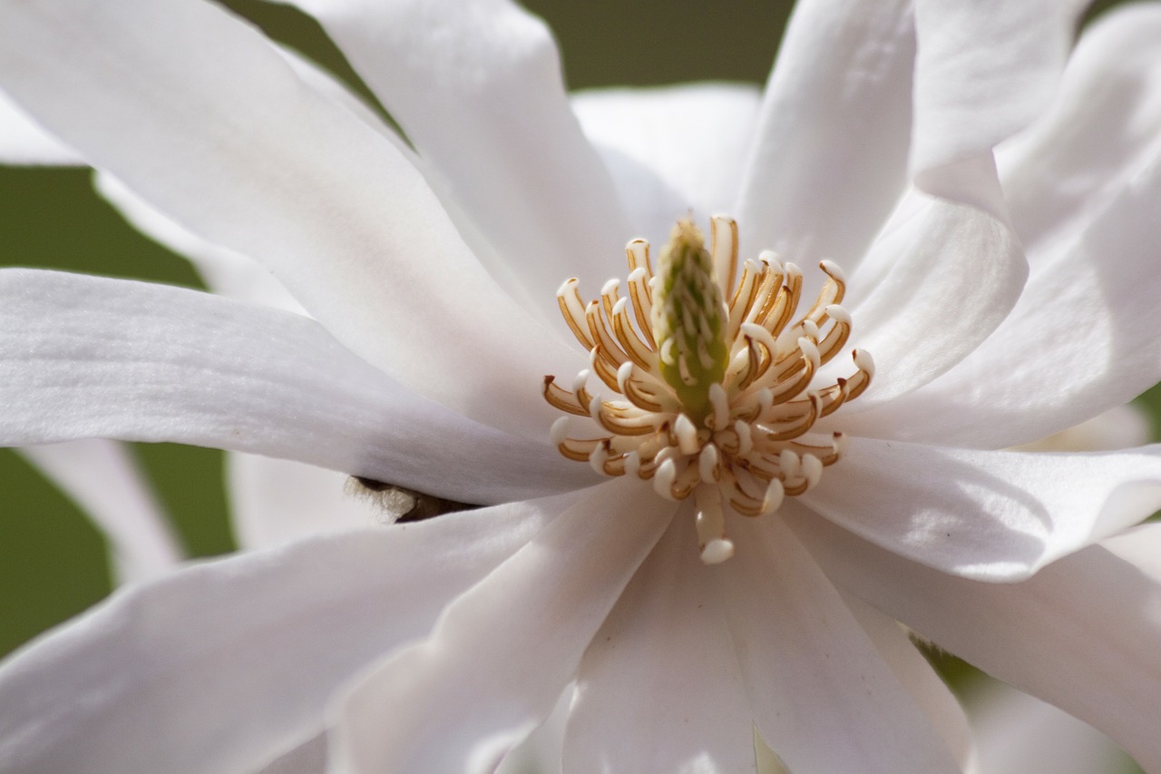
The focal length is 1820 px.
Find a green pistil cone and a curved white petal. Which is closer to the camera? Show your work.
Green pistil cone: at (689, 319), depth ≈ 9.4 cm
Curved white petal: at (222, 258), depth ≈ 11.8 cm
Depths: 9.4 < 11.8
Answer: green pistil cone
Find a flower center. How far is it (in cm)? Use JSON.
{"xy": [707, 379], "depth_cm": 9.6}
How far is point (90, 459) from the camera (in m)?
0.125
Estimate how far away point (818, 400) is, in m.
0.097
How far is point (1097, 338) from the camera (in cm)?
9.5
